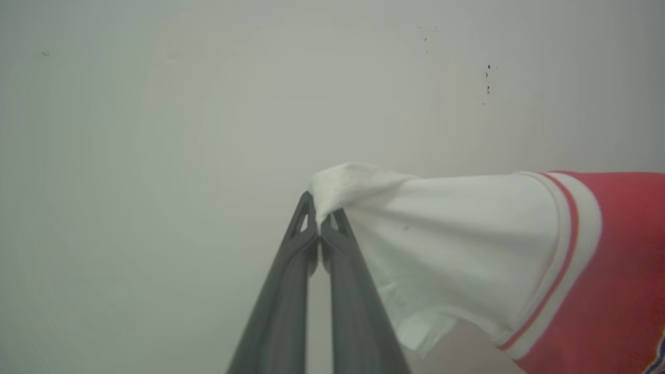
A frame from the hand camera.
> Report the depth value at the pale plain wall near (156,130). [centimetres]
~36.4 cm
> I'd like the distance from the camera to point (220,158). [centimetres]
~37.8 cm
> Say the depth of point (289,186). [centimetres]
~35.3 cm
